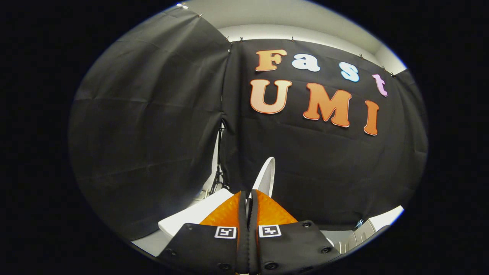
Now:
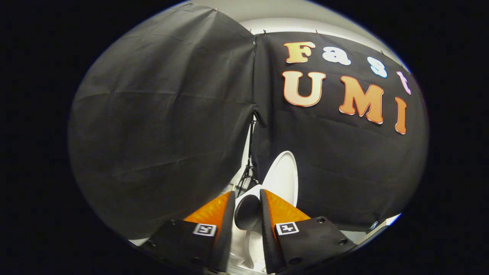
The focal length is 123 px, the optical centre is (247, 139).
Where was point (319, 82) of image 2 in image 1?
[284, 90]
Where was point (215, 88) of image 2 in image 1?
[183, 97]
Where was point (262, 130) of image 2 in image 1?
[230, 138]
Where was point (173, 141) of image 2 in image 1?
[144, 148]
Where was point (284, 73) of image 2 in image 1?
[252, 82]
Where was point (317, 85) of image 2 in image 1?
[283, 93]
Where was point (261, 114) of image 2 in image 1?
[229, 122]
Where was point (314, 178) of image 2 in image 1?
[282, 182]
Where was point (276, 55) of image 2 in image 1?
[247, 63]
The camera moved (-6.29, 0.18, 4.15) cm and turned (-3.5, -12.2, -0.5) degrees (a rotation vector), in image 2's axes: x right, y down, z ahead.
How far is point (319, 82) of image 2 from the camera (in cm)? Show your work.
In image 1: (284, 90)
Lens distortion: too large to triangulate
Estimated depth ≈ 77.2 cm
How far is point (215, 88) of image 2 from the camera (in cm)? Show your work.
In image 1: (183, 97)
Lens distortion: too large to triangulate
Estimated depth ≈ 75.6 cm
